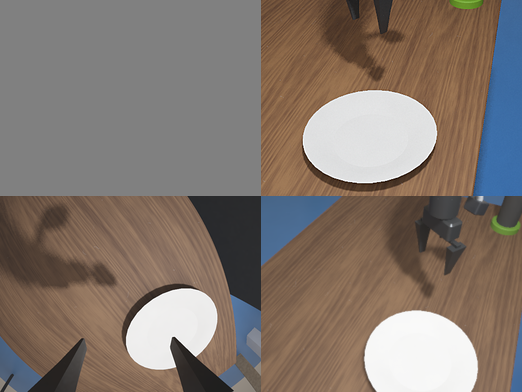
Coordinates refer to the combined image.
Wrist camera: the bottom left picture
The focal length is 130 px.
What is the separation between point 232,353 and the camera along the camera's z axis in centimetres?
34.3

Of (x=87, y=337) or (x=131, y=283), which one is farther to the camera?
(x=87, y=337)

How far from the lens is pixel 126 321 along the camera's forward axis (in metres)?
0.257

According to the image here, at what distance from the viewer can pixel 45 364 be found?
294 millimetres

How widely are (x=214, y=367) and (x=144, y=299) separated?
0.419m

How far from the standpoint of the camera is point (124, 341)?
27.4 cm

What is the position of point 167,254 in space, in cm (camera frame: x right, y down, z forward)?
(6.8, -7.2, 21.9)

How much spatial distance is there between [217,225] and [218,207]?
0.110m

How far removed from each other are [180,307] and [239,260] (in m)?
0.564

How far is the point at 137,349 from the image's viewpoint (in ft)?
0.873

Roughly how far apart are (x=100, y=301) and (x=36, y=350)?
0.270 meters

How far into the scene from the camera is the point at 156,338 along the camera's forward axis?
272 millimetres

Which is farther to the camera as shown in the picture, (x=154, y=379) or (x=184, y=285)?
(x=154, y=379)

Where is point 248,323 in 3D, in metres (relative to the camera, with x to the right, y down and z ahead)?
(1.890, 0.475, 1.377)

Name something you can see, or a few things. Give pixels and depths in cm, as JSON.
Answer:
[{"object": "plate", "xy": [168, 322], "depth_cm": 26.1}]

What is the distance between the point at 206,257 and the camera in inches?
8.83

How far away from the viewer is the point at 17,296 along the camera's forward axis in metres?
0.221

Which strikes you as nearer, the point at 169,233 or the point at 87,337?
the point at 169,233
